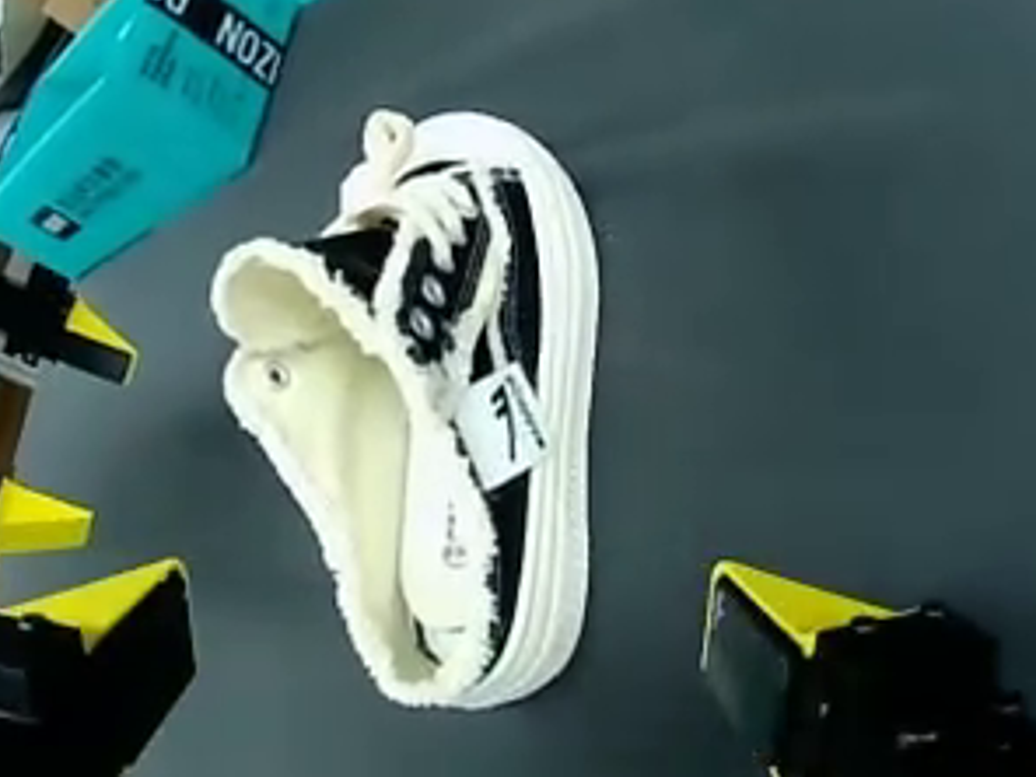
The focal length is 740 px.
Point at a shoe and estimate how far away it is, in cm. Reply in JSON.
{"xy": [407, 379], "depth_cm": 21.8}
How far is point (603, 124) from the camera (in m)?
0.346
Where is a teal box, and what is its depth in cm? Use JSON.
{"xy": [152, 110], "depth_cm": 52.4}
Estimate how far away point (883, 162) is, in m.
0.240
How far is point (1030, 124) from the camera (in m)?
0.202
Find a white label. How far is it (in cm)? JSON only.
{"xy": [502, 432], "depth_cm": 23.9}
